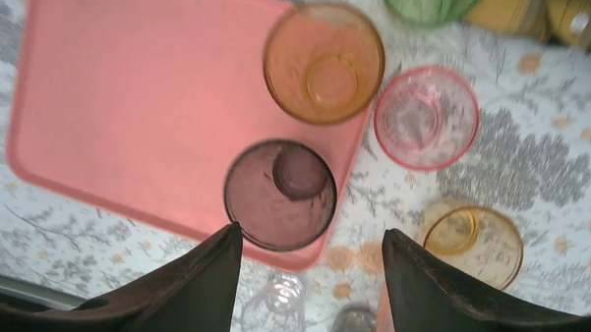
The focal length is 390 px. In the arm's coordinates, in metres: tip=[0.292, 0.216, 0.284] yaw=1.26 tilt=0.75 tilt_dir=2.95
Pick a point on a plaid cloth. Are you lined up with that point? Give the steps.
Plaid cloth: at (535, 0)
Where the gripper would land if it went straight down: (336, 186)
Offset right in the picture ≈ 0.162 m
Offset up in the picture ≈ 0.151 m
Picture right, in the arm's axes = (cos(yaw), sin(yaw)) = (cos(1.26), sin(1.26)) = (0.306, 0.952)
Picture up, in the arm's axes = (-sin(yaw), cos(yaw)) = (-0.952, 0.306)
Move = offset right × picture right + offset up × picture up = 0.162 × (0.306, 0.952) + 0.151 × (-0.952, 0.306) = (-0.094, 0.200) m
Goal = tip + move = (0.292, 0.216) + (-0.094, 0.200) = (0.198, 0.416) m
Distance to move = √((-0.094)² + 0.200²) = 0.221 m
Lined up (within 0.02 m)? 0.221 ≥ 0.02, so no
